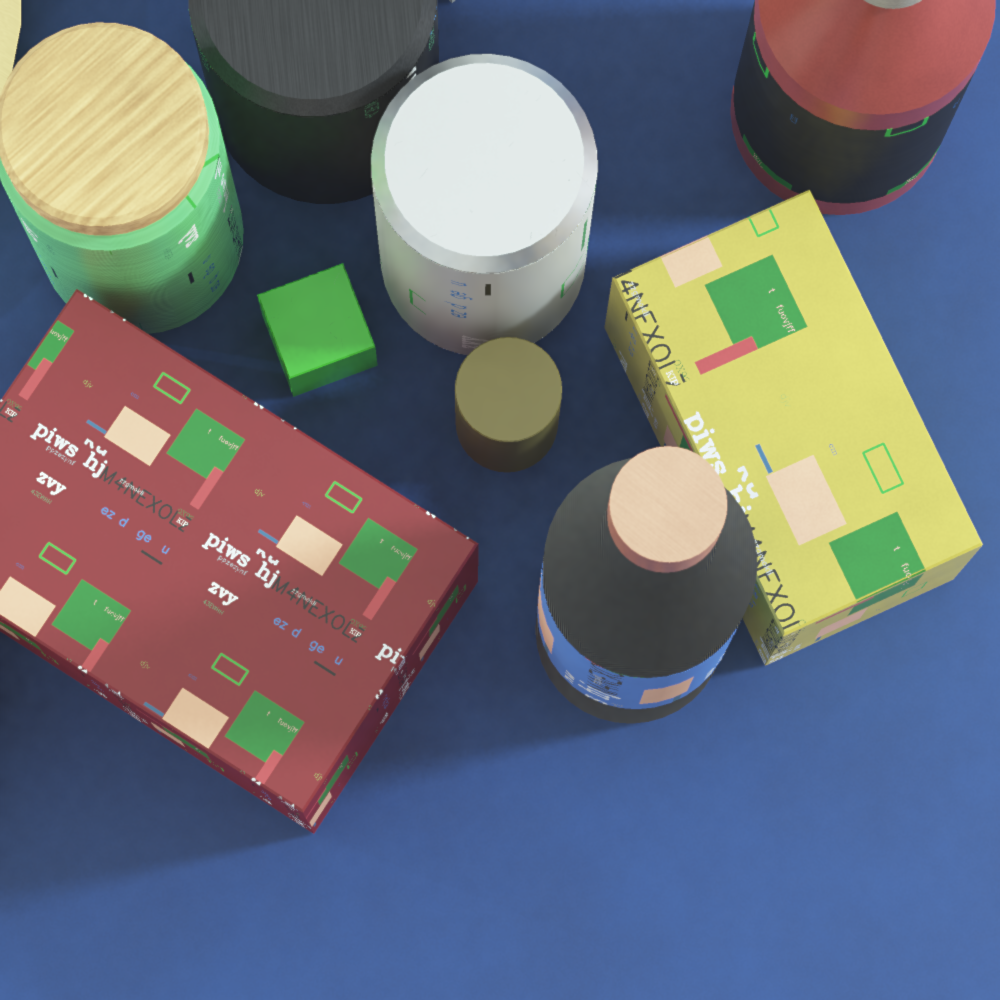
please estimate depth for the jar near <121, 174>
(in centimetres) The scene depth at the jar near <121, 174> is 103.4 cm.
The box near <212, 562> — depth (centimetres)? Looking through the camera, the box near <212, 562> is about 107.6 cm away.
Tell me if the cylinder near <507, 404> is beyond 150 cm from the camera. No.
